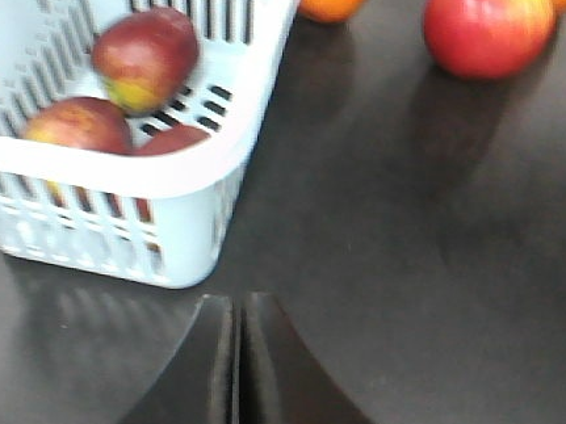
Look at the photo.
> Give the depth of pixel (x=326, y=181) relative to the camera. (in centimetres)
47.8 centimetres.
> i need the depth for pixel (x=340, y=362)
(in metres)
0.394 metres, roughly.
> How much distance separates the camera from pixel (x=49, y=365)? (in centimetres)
Depth: 38.0 centimetres.
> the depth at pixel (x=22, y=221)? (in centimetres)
Its depth is about 37.0 centimetres.
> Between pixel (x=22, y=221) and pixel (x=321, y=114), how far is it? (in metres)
Straight line: 0.250 metres.
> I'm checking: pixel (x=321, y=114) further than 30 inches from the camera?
no
